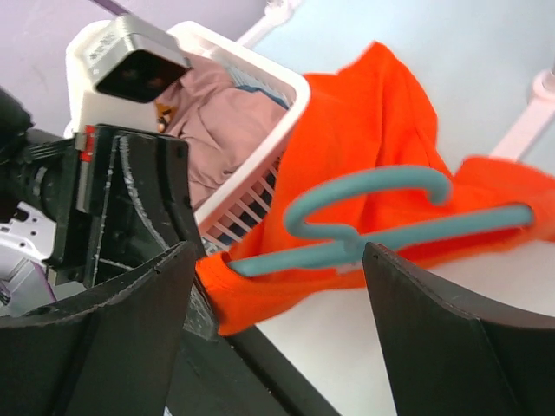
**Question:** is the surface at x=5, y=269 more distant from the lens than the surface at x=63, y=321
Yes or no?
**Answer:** yes

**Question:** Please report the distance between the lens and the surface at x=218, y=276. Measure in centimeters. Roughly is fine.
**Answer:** 19

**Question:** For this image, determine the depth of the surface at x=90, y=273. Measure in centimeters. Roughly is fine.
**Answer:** 20

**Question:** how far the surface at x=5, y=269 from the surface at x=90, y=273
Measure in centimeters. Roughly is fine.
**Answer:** 74

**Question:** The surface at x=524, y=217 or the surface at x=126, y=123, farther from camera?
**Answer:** surface at x=126, y=123

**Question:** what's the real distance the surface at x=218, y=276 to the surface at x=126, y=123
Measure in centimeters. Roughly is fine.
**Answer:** 12

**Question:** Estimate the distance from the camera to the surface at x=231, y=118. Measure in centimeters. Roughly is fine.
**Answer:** 47

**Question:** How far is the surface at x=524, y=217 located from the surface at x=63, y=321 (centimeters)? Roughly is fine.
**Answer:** 21

